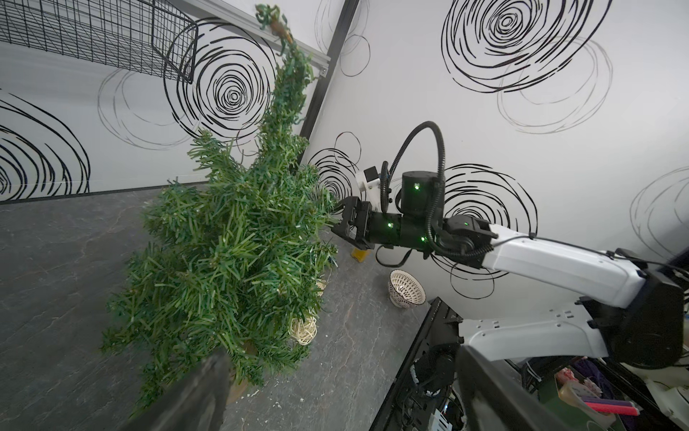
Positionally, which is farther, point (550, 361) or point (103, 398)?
point (550, 361)

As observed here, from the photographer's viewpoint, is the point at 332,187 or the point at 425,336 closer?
the point at 425,336

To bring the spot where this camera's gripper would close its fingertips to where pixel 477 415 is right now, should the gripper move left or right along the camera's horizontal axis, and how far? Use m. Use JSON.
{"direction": "right", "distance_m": 0.046}

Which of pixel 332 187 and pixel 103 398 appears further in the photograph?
pixel 332 187

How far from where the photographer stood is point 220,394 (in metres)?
0.087

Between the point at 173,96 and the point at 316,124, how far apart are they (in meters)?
0.483

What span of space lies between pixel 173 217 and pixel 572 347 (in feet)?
1.809

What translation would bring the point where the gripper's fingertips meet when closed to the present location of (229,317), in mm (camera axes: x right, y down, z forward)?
(-96, 28, 108)

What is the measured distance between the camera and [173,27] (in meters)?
0.503

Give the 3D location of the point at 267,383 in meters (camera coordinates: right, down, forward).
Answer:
(-0.126, 0.260, 0.404)

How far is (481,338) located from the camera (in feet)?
1.405

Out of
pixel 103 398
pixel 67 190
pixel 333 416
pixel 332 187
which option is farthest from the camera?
pixel 332 187

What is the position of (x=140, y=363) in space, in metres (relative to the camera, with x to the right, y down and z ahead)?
(-0.296, 0.199, 0.353)

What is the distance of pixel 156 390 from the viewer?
246mm

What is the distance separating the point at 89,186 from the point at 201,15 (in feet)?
1.439

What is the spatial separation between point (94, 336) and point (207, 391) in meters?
0.436

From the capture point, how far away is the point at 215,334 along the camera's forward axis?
0.191 m

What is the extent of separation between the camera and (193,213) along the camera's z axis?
204 millimetres

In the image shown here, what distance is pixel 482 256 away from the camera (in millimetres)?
368

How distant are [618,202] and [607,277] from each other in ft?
1.135

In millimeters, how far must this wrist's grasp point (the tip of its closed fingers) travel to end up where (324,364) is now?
437

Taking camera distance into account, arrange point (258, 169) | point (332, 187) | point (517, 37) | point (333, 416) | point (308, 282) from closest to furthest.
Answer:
point (258, 169), point (308, 282), point (333, 416), point (517, 37), point (332, 187)

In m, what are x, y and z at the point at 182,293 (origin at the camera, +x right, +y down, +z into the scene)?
(-0.111, 0.049, 0.167)

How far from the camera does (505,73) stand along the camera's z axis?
0.595 metres

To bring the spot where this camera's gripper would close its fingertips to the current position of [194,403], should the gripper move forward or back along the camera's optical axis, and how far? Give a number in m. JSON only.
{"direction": "back", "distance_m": 0.023}

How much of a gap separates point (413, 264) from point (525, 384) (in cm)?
42.1

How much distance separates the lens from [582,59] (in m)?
0.519
